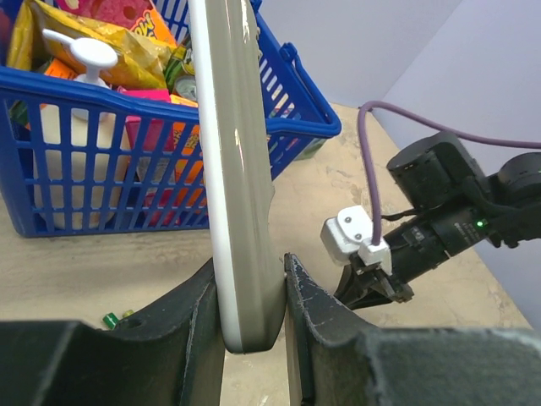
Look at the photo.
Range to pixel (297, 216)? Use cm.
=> About 52.6 cm
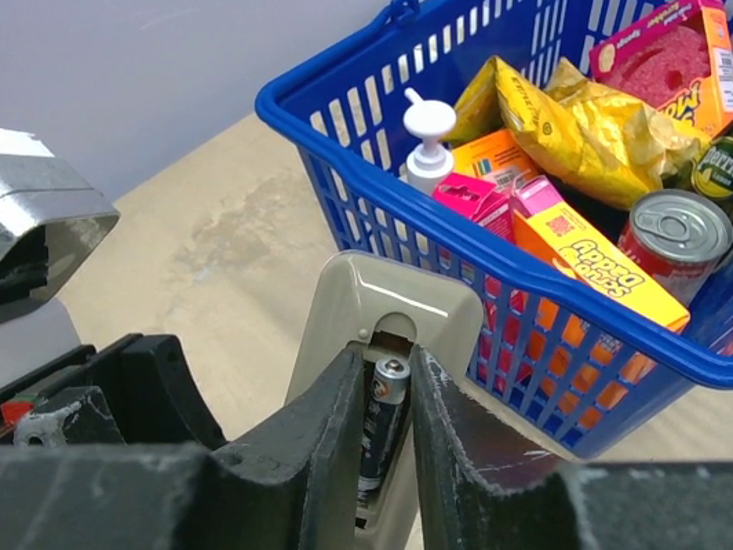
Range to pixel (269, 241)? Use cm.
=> About 52.6 cm
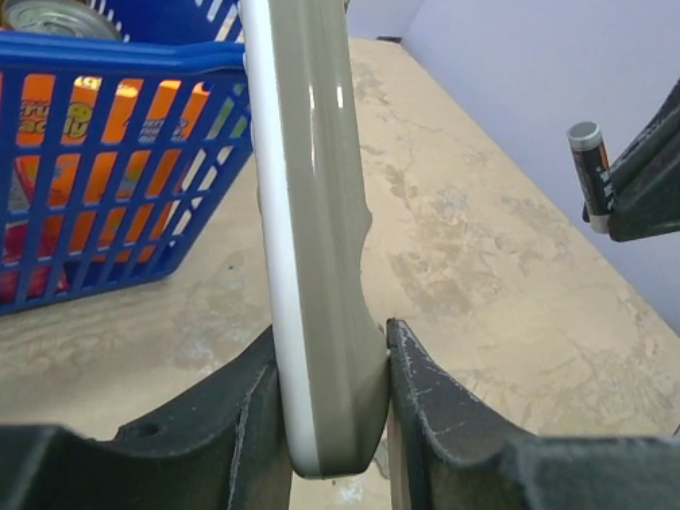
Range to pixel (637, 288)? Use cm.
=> About 73.6 cm
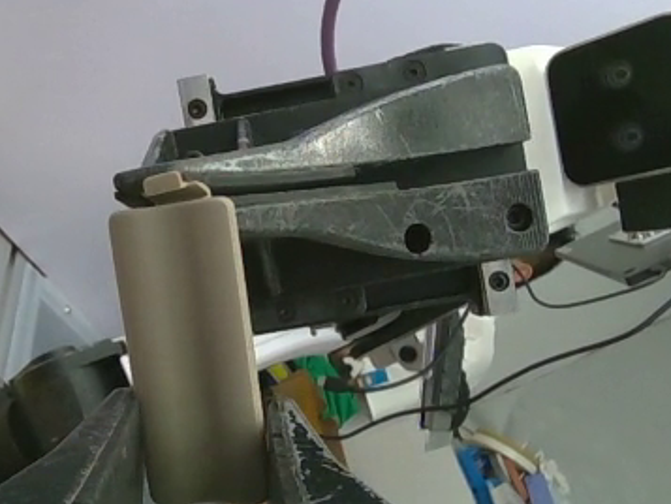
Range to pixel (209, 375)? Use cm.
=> About 12.8 cm
